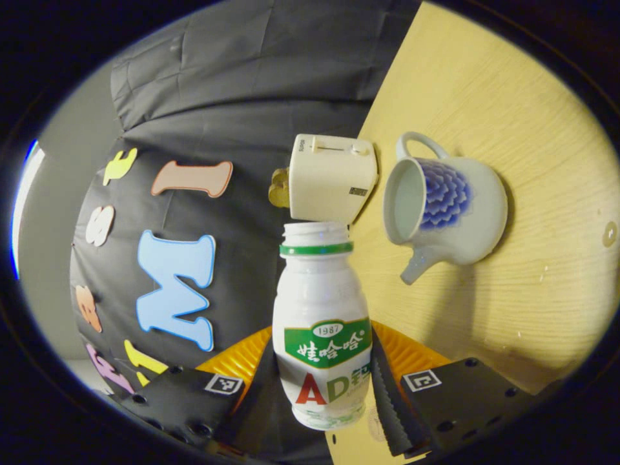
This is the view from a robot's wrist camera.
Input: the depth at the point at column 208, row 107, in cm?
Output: Roughly 51.6 centimeters
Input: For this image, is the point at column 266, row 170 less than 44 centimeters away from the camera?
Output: No
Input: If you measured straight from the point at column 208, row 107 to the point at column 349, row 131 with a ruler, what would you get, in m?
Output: Roughly 0.484 meters
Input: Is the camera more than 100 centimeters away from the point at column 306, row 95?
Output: No
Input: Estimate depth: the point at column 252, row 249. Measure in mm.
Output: Roughly 548 millimeters
